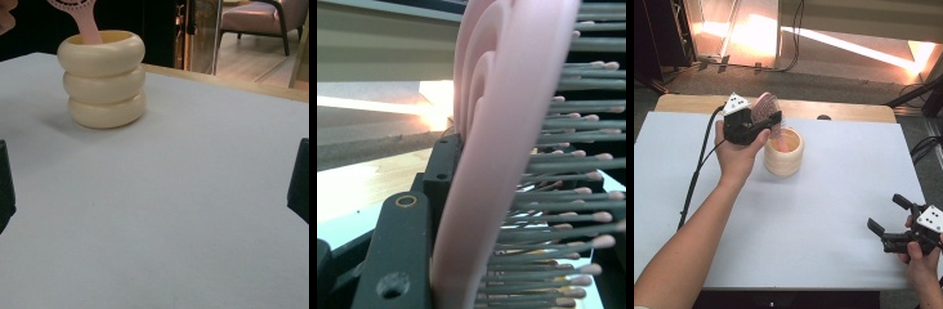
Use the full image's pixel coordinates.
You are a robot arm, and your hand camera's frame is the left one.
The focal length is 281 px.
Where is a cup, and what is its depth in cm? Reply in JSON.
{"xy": [103, 79], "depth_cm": 31.1}
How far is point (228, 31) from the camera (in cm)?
307.8
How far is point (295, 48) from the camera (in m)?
3.08
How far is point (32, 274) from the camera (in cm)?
18.4
